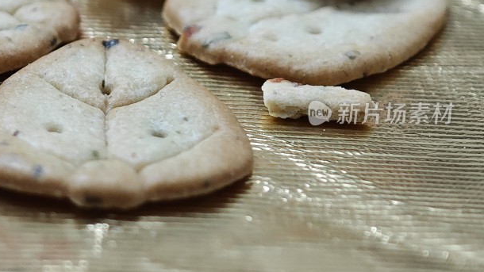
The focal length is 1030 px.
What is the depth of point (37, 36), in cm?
18.0
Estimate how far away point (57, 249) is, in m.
0.15
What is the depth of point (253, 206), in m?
0.16
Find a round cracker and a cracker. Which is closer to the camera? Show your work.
Round cracker: pixel (305, 25), depth: about 18.5 cm
Cracker: pixel (105, 129), depth: about 16.3 cm
Depths: 16.3 < 18.5
Answer: cracker
